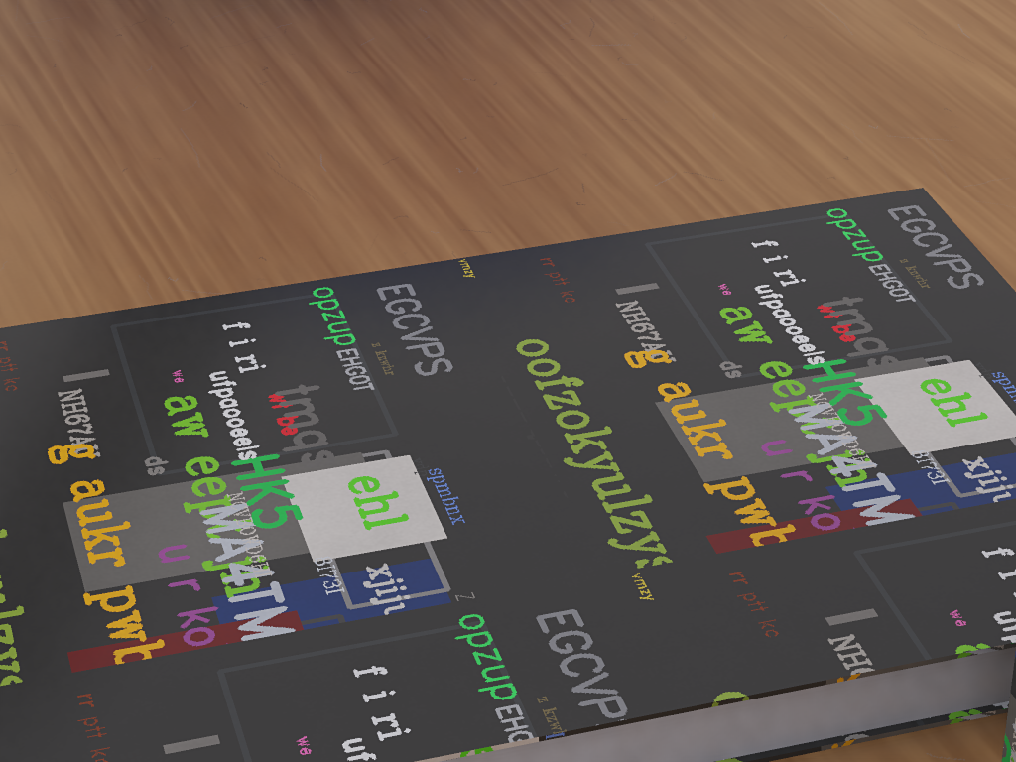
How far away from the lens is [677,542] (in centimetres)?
44.2

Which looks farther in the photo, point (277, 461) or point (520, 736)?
point (277, 461)

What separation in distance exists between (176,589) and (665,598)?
8.2cm

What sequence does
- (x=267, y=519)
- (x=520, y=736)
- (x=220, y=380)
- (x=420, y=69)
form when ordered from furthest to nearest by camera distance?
(x=420, y=69) → (x=220, y=380) → (x=267, y=519) → (x=520, y=736)

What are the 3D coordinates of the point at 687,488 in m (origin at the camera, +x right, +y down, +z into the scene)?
(0.032, 0.019, 0.455)

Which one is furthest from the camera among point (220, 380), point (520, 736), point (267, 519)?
point (220, 380)

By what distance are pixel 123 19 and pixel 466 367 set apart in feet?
0.689

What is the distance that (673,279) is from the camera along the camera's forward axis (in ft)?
1.693

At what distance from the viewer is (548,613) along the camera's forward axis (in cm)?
42.6

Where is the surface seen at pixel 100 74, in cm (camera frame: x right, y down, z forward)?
(-10.0, -7.5, 62.9)

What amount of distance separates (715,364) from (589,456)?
3.9 cm

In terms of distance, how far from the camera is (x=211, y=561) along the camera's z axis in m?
0.438

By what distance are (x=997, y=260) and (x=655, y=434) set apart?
11.8 cm

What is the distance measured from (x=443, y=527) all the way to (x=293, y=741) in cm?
6.0

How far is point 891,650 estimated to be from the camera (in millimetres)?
417

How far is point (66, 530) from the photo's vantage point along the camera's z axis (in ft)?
1.463

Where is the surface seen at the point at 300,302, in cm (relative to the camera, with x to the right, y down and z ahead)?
(-4.1, -1.6, 51.0)

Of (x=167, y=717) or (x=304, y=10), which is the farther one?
(x=304, y=10)

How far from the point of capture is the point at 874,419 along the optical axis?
0.473m

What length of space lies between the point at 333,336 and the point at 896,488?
0.377ft

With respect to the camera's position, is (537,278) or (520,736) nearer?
(520,736)

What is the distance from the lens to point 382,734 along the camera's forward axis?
0.400 m

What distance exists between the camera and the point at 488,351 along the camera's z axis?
0.494m
